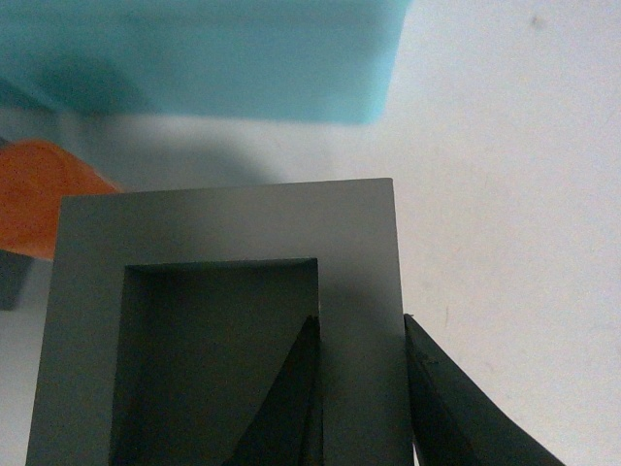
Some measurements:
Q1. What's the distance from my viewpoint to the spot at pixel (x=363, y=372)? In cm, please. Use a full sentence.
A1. The camera is separated from the spot at pixel (x=363, y=372) by 8.8 centimeters.

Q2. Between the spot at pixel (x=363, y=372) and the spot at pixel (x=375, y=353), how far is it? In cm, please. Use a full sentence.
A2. Taking depth into account, the spot at pixel (x=375, y=353) and the spot at pixel (x=363, y=372) are 0.5 centimeters apart.

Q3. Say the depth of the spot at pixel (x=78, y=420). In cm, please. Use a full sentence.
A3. The spot at pixel (x=78, y=420) lies at roughly 9.0 centimeters from the camera.

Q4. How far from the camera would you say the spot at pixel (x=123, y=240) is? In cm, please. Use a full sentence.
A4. The spot at pixel (x=123, y=240) lies at roughly 9.9 centimeters from the camera.

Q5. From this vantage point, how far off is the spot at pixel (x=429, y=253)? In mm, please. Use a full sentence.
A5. Measured from the camera, the spot at pixel (x=429, y=253) is 198 millimeters away.

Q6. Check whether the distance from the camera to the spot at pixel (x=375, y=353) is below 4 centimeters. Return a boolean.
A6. False

